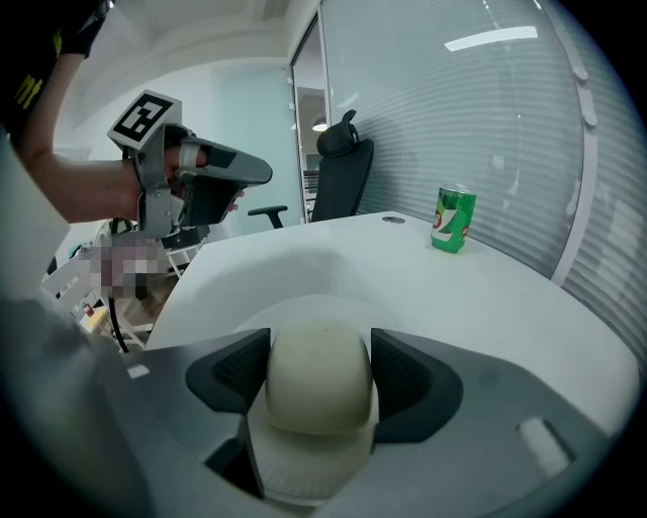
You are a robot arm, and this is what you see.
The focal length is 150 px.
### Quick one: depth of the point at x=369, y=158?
approx. 44.9 cm

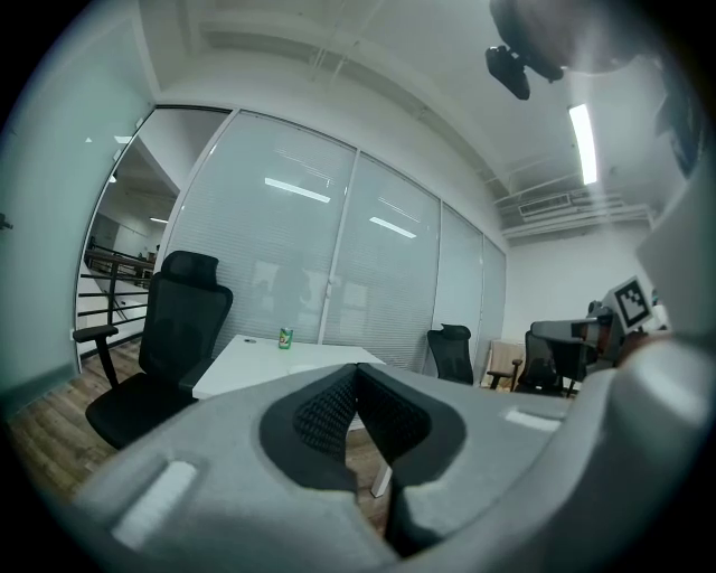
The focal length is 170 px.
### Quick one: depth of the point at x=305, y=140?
approx. 107.5 cm

